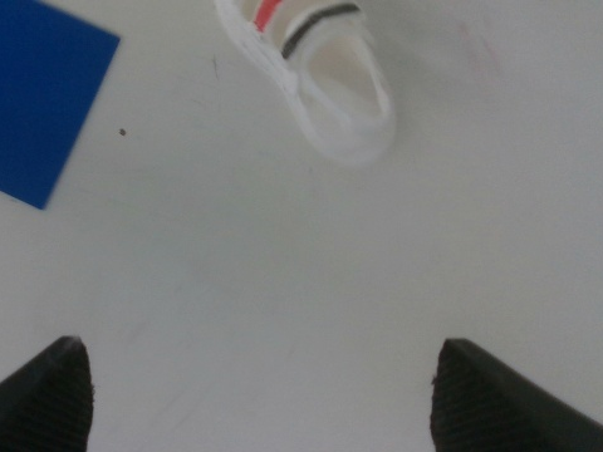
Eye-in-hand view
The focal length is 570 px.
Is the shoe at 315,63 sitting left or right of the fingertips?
right
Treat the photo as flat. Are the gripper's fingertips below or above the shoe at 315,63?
below
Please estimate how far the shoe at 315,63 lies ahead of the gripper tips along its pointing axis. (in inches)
8.5
